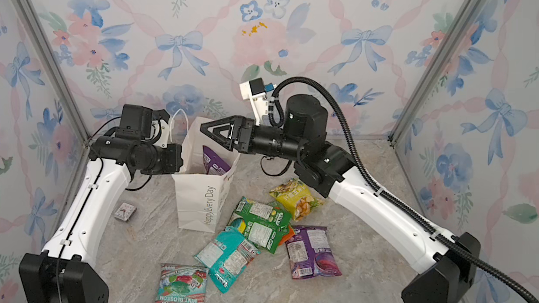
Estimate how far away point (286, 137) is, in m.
0.60
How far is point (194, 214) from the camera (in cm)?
90.5
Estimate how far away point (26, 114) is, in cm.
90.8
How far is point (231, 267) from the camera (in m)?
0.88
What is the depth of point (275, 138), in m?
0.60
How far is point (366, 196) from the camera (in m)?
0.51
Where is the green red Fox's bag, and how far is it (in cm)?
(184, 287), 84.2 cm
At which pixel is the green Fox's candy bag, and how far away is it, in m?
(265, 224), 0.945 m
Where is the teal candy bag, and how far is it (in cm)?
(229, 255), 89.0 cm
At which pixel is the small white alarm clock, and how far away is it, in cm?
(126, 211), 99.9 cm
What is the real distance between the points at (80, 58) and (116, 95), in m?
0.17
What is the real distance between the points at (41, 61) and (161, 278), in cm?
73.7
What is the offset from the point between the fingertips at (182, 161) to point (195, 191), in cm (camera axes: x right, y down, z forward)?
3.4, 7.5, -0.8
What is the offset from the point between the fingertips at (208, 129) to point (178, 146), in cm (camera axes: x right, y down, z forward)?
-6.8, 3.0, 5.6
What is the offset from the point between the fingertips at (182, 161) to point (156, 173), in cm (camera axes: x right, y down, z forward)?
-4.8, 2.8, -8.8
